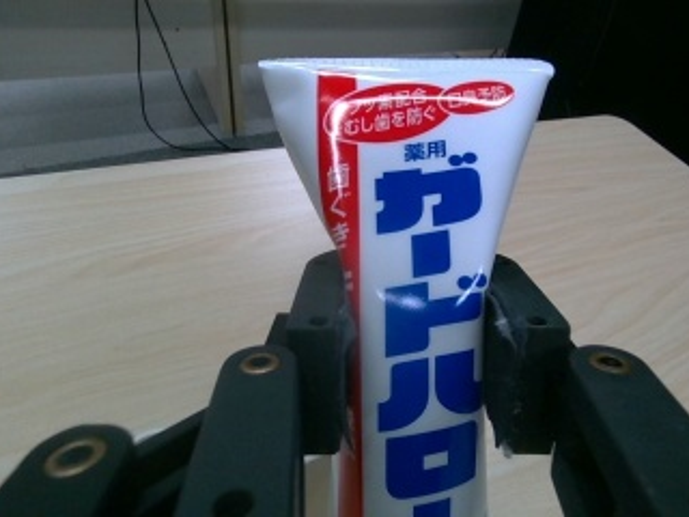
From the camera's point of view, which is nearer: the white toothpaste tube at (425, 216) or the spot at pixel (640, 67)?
white toothpaste tube at (425, 216)
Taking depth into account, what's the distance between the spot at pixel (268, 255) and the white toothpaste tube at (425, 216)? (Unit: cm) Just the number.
25.4
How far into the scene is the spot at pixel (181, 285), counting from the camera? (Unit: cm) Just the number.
30.4
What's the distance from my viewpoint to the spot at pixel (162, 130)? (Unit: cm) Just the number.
144.5
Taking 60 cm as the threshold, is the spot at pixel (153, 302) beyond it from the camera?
no
